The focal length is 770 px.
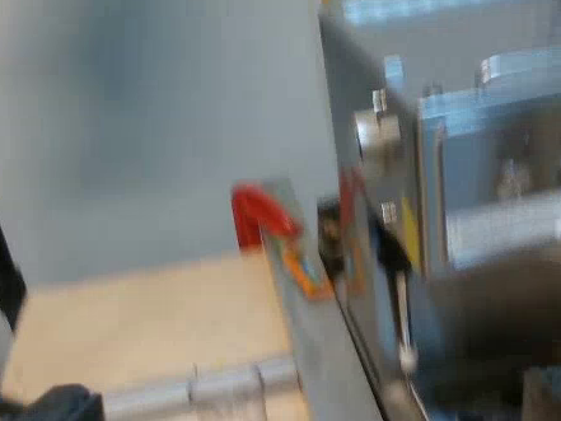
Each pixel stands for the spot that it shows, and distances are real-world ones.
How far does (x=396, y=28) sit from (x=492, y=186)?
6.47 inches

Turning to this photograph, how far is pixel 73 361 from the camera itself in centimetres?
75.4

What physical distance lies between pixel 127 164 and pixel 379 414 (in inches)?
36.07

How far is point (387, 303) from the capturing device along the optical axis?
55.0cm

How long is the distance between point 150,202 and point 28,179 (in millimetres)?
212

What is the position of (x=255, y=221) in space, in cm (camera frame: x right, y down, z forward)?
(-2.9, 1.3, 88.9)

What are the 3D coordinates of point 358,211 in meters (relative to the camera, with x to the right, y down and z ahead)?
(0.057, 0.001, 0.565)

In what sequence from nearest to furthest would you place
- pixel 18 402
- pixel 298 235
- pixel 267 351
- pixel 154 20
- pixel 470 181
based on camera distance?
pixel 470 181 → pixel 18 402 → pixel 267 351 → pixel 298 235 → pixel 154 20

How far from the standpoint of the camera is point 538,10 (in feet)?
1.635

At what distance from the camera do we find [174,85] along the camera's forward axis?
132.4 centimetres

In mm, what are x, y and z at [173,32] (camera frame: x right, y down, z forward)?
(-173, -289, 1287)

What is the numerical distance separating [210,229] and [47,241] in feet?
0.973

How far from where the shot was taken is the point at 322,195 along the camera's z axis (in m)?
1.440

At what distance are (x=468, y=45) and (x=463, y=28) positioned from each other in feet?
0.121

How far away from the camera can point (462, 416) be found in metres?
0.539

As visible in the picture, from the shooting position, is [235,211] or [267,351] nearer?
[267,351]

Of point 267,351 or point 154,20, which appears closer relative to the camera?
point 267,351

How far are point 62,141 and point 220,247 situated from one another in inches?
13.44

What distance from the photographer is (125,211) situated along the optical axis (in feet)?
4.651

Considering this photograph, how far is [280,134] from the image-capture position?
1378 mm

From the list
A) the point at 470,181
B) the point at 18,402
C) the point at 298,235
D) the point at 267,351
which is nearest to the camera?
the point at 470,181

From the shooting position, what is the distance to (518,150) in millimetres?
381

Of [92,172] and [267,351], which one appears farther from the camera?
[92,172]
